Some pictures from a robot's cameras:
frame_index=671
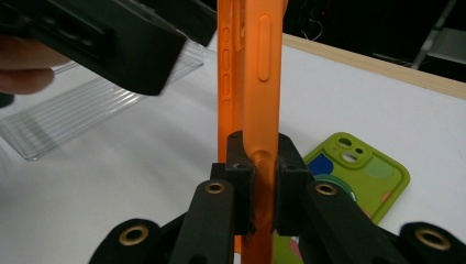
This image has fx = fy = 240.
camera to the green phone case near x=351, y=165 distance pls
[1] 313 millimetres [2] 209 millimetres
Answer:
[2] 209 millimetres
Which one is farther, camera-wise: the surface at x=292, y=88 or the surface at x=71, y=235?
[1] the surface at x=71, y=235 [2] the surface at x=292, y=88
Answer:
[2] the surface at x=292, y=88
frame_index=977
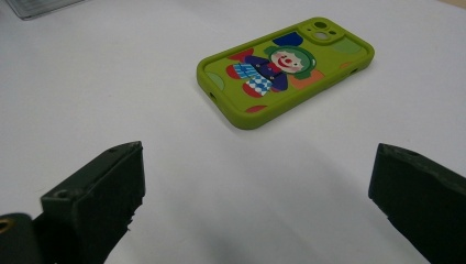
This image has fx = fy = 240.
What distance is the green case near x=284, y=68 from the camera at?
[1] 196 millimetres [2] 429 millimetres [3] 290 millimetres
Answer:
[1] 196 millimetres
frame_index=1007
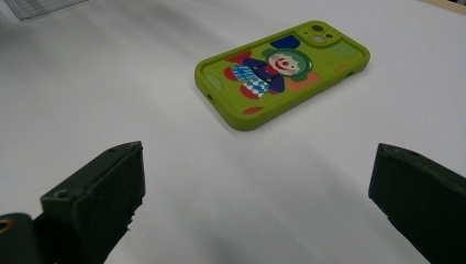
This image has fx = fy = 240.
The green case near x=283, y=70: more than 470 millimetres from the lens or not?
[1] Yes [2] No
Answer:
[2] No
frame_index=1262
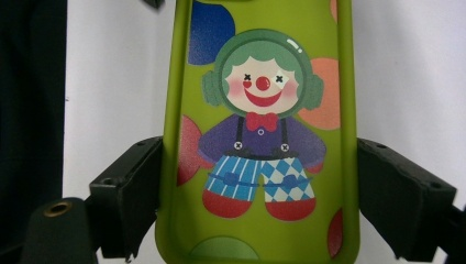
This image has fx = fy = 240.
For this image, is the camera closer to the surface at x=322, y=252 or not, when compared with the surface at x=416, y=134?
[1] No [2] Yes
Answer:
[2] Yes
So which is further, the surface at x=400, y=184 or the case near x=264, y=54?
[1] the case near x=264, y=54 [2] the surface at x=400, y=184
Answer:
[1] the case near x=264, y=54
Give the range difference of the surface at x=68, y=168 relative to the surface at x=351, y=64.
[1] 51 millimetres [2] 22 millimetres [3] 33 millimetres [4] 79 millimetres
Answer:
[4] 79 millimetres
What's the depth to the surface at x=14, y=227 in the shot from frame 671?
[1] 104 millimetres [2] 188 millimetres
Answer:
[2] 188 millimetres
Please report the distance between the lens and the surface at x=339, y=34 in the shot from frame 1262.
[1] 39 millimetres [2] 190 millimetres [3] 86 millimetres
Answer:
[3] 86 millimetres
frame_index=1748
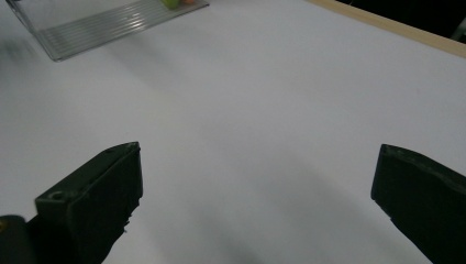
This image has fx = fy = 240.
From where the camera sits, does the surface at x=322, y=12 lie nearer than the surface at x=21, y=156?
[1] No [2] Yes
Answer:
[1] No
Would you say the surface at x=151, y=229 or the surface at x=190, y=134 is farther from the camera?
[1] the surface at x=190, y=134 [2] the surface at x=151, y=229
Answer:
[1] the surface at x=190, y=134
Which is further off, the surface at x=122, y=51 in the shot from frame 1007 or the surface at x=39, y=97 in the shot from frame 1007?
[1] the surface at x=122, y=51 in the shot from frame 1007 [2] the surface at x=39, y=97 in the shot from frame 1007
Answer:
[1] the surface at x=122, y=51 in the shot from frame 1007
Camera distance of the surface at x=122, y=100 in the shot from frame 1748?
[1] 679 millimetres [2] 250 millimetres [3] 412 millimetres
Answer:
[2] 250 millimetres
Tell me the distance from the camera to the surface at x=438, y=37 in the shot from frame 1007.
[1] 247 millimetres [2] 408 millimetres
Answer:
[1] 247 millimetres
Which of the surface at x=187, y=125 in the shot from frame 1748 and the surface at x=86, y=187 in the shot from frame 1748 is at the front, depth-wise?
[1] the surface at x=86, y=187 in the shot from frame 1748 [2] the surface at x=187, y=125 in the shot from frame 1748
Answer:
[1] the surface at x=86, y=187 in the shot from frame 1748
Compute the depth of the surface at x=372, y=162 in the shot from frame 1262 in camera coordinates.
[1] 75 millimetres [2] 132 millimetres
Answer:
[1] 75 millimetres
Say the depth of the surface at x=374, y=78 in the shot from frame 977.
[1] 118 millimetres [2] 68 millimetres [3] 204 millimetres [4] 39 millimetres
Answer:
[3] 204 millimetres
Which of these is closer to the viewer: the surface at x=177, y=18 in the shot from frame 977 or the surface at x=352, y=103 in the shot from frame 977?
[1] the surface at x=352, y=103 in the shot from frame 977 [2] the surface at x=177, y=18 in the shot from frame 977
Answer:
[1] the surface at x=352, y=103 in the shot from frame 977
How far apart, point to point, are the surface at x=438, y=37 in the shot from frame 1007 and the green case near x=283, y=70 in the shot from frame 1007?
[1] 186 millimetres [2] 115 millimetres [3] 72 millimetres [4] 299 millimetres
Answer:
[1] 186 millimetres
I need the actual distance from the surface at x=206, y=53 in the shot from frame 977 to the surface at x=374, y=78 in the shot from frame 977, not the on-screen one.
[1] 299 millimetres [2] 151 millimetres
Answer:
[2] 151 millimetres
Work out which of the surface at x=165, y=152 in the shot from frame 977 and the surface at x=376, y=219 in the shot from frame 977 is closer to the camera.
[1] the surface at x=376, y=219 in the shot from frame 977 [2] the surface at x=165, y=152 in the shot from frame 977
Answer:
[1] the surface at x=376, y=219 in the shot from frame 977
